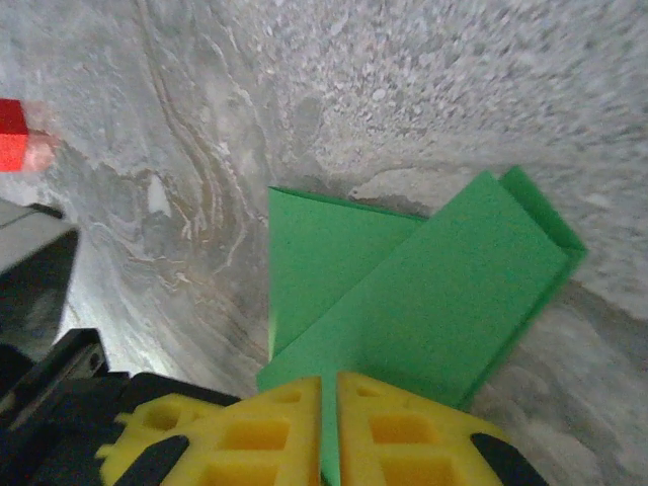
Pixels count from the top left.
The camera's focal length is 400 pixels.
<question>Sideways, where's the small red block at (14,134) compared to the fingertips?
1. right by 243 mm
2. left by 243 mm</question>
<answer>2</answer>
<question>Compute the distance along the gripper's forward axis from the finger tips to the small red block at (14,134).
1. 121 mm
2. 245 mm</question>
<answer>2</answer>
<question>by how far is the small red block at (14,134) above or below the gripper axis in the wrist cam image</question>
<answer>up by 19 mm</answer>
